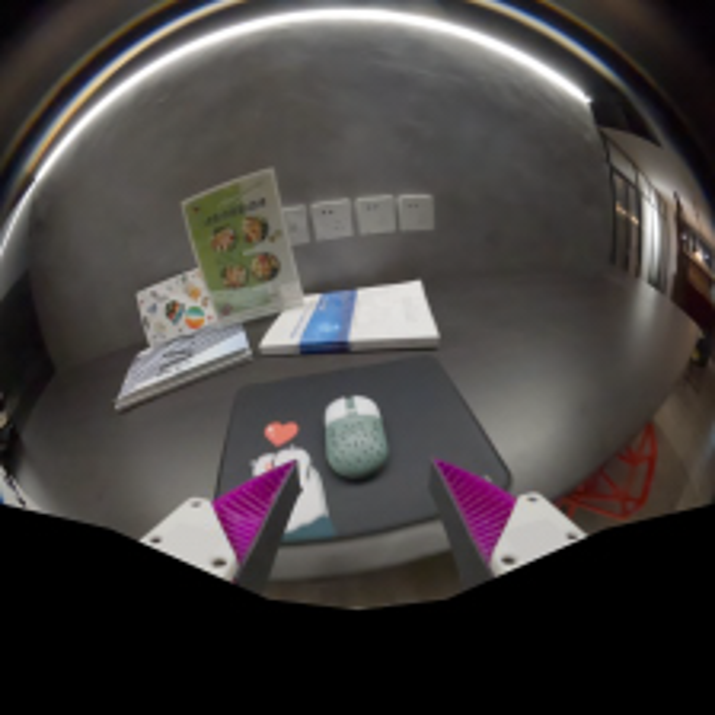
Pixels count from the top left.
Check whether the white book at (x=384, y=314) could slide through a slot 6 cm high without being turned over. yes
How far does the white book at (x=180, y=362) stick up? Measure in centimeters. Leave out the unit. 2.2
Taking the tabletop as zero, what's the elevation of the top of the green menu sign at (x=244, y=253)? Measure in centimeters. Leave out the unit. 30.5
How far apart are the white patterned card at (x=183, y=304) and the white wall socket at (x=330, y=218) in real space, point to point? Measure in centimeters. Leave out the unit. 40.8
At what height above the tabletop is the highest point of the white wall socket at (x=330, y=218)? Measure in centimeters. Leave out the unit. 23.1
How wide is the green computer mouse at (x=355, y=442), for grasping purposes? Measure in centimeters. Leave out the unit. 5.7
